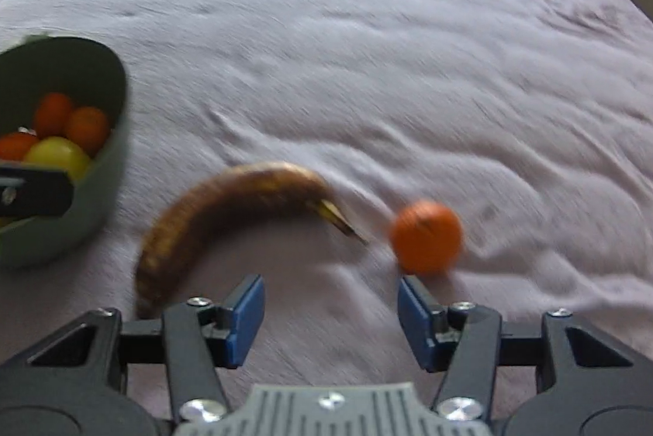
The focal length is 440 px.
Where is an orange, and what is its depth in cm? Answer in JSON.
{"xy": [425, 234], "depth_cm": 26.0}
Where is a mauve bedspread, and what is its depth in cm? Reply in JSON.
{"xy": [402, 47], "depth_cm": 46.8}
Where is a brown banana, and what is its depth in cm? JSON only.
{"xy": [246, 195], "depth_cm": 27.6}
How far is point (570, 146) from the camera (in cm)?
37.8
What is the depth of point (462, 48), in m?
0.484
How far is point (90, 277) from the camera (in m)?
0.247
